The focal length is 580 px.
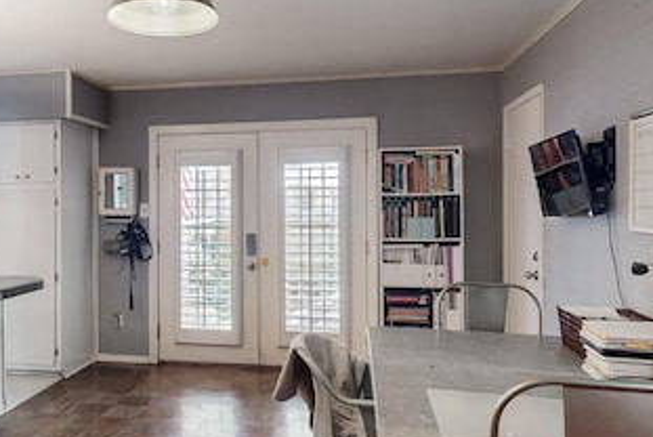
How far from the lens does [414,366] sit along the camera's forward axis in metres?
2.25

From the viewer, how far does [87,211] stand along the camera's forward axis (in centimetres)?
480

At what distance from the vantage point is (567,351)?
8.44ft

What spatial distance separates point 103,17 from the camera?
3062 mm

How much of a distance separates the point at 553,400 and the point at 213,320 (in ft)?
11.2

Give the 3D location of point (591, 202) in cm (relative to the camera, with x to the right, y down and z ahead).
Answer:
(118, -8, 288)

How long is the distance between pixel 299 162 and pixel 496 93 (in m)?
1.63

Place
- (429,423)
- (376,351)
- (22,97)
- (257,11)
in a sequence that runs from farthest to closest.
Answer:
(22,97), (257,11), (376,351), (429,423)

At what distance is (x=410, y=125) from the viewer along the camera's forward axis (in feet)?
15.8

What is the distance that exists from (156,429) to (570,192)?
8.69 ft

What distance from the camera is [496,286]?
316 cm

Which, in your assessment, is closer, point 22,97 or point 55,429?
point 55,429

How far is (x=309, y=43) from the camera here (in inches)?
149

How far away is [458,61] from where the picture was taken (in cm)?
453

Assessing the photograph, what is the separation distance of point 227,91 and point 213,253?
140cm

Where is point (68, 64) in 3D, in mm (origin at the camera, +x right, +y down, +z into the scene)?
(-1942, -1159, 4038)

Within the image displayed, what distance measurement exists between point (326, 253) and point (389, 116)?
1.23 metres

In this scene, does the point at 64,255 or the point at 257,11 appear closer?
the point at 257,11

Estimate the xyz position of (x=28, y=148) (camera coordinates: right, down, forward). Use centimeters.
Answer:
(-241, -57, 430)

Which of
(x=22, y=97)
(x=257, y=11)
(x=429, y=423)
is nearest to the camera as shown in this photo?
(x=429, y=423)

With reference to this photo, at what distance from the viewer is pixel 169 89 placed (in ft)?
16.0

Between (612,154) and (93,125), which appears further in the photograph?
(93,125)

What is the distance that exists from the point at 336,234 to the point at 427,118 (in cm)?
118
